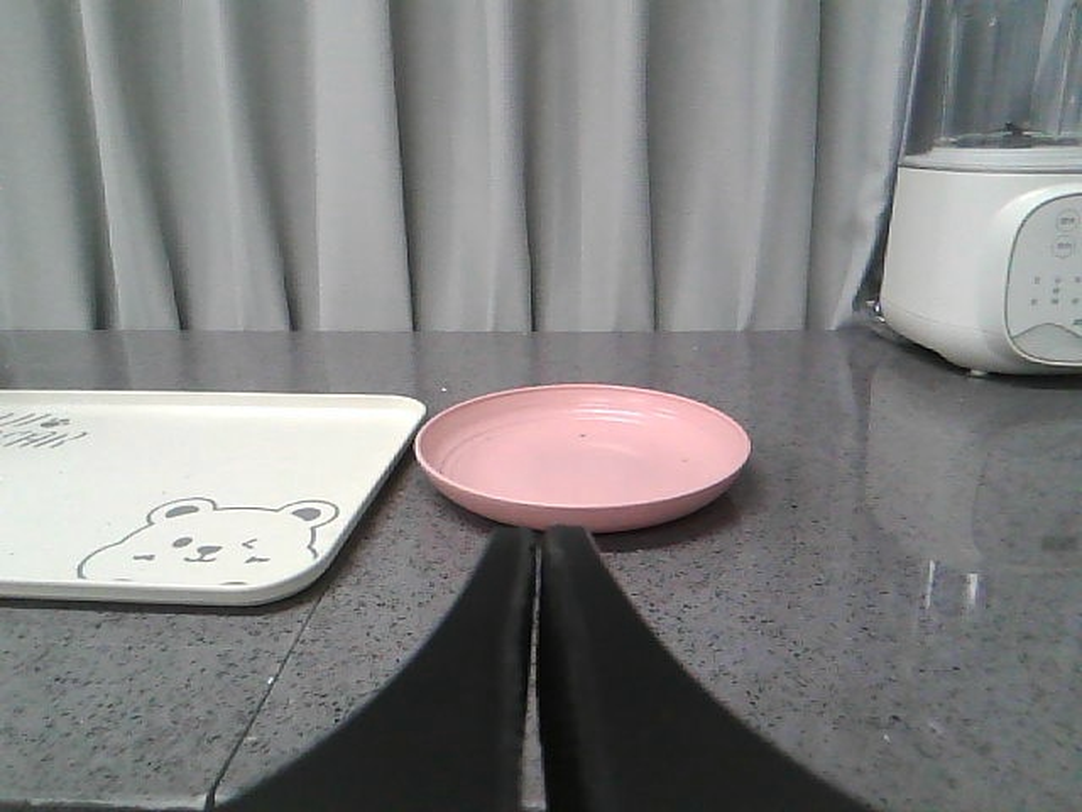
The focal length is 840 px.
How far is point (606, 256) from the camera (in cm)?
87.0
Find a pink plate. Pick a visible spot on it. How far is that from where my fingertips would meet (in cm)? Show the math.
Where the fingertips would meet: pixel (541, 591), depth ≈ 12.0 cm
Pink plate: pixel (599, 457), depth ≈ 53.2 cm
Forward = object depth − fingertip depth = 53.2 − 12.0 = 41.2 cm
Right of the fingertips ≈ 3.7 cm
Down from the fingertips ≈ 1.8 cm
Straight-line distance = √(forward² + right² + down²) = √(41.2² + 3.7² + 1.8²) = 41.4 cm
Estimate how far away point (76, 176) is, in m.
0.882
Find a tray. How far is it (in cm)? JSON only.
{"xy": [159, 498], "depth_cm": 48.3}
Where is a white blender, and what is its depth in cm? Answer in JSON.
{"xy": [983, 269], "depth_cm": 65.7}
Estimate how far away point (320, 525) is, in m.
0.447
